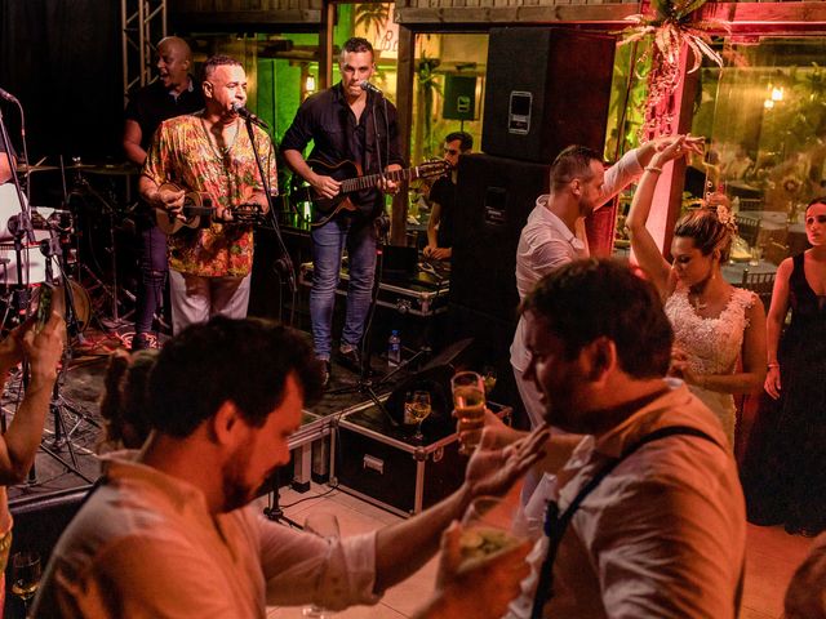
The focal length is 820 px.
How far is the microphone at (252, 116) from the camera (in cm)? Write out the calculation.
Opposite edges: (232, 104), (266, 130)
True size parallel to the image plane ≈ 20.8 cm
Size in the image = √((266 − 232)² + (130 − 104)²) = 43 px
Distance = focal length × true size / size in the image = 820 × 20.8 / 43 = 396.7 cm
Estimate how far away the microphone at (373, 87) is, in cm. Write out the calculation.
Opposite edges: (362, 82), (382, 95)
True size parallel to the image plane ≈ 14.7 cm
Size in the image = √((382 − 362)² + (95 − 82)²) = 24 px
Distance = focal length × true size / size in the image = 820 × 14.7 / 24 = 502.2 cm
